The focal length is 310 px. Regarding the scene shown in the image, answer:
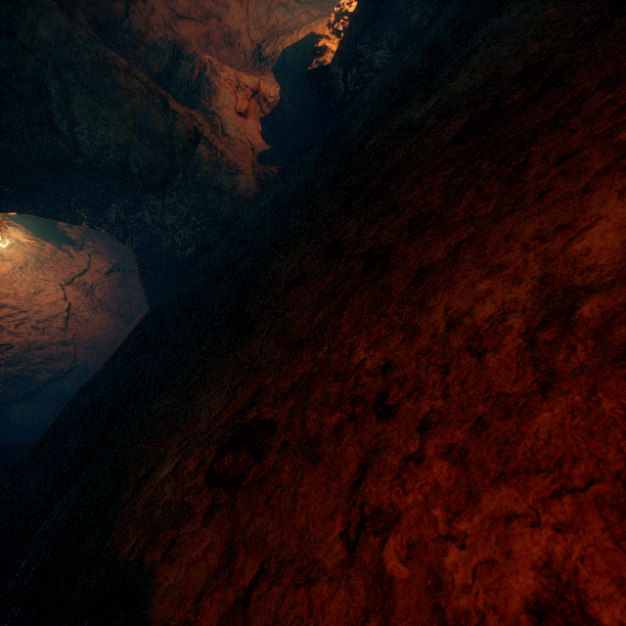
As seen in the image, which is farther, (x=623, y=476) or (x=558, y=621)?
(x=623, y=476)

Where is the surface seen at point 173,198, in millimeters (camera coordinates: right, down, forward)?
(-2533, -2088, 5688)

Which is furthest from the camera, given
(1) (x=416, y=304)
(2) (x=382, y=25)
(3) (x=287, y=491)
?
(2) (x=382, y=25)

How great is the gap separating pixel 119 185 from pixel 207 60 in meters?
2.88

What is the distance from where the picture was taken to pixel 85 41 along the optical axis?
178 inches

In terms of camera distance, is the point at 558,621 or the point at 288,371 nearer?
the point at 558,621

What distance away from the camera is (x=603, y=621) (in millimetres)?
307

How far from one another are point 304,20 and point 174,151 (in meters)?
5.82

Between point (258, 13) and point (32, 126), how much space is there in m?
6.15

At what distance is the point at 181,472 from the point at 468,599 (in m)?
1.00

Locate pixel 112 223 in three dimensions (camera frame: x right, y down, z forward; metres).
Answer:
(-4.36, -1.95, 6.82)

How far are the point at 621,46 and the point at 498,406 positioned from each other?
3.76 feet

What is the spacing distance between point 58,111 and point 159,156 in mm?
1390

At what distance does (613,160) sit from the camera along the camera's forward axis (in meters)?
0.63

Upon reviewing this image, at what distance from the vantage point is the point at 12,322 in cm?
973

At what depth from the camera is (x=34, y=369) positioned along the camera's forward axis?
32.3 feet

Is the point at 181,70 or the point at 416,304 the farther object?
the point at 181,70

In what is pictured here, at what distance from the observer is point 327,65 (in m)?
5.55

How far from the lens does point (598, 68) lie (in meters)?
0.90

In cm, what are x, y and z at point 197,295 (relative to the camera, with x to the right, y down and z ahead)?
(-156, -23, 421)

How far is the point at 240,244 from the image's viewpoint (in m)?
4.32

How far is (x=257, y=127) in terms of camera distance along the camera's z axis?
669 centimetres

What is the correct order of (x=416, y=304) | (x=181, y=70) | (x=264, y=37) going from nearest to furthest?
(x=416, y=304) < (x=181, y=70) < (x=264, y=37)
